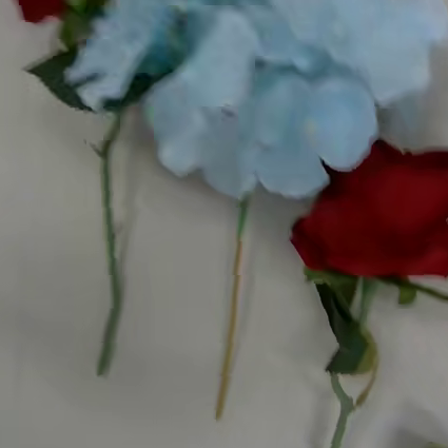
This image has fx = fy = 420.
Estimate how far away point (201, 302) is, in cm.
28.0
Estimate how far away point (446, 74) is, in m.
0.21
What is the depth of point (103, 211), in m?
0.29
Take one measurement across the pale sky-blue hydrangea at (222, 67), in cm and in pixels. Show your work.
Actual span ≈ 15.2 cm
Edge pixels: (72, 67), (428, 67)
Apparent span = 428 − 72 = 356 px
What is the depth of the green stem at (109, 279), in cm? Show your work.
Actual span ≈ 17.6 cm
Edge pixels: (109, 129), (109, 369)
Apparent span = 369 − 129 = 240 px
Distance = focal length × actual span ÷ apparent span = 420 × 17.6 ÷ 240 = 30.8 cm
